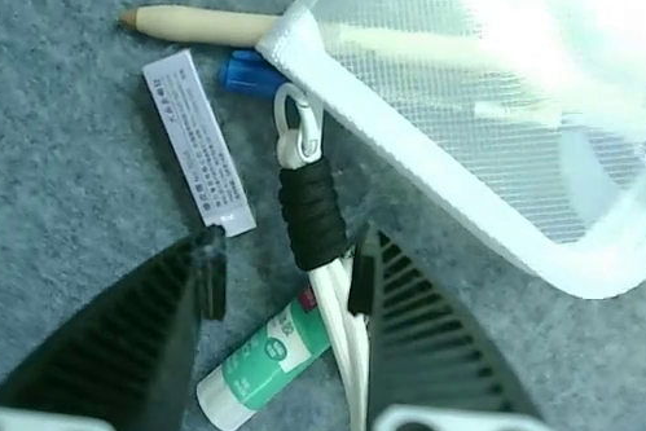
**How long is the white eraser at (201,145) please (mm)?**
close to 59 millimetres

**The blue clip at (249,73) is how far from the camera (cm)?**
18.1 centimetres, roughly.

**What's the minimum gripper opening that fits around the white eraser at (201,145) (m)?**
About 0.016 metres, judging by the image.

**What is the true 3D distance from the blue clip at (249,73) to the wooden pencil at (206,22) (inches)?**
Roughly 0.8 inches in a straight line.

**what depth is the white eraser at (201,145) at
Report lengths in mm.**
Depth: 179 millimetres.

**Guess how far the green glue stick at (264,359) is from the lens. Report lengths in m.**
About 0.191 metres.

